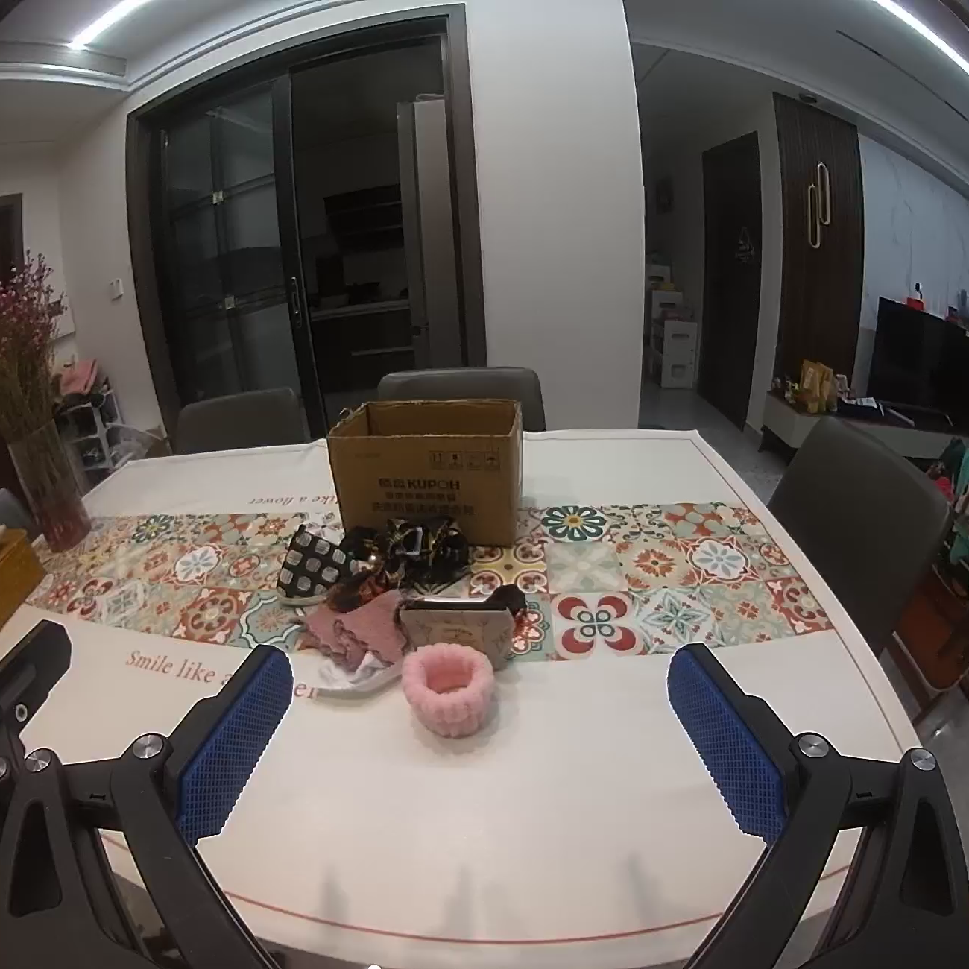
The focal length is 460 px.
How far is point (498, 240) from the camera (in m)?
1.42
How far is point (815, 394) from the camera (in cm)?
199.0
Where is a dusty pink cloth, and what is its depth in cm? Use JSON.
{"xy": [357, 630], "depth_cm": 42.7}
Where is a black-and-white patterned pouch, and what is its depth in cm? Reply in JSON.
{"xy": [314, 562], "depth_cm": 50.7}
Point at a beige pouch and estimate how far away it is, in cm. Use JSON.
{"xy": [454, 622], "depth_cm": 39.8}
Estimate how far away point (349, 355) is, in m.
3.56
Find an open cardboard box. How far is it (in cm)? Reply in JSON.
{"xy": [425, 471], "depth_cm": 54.1}
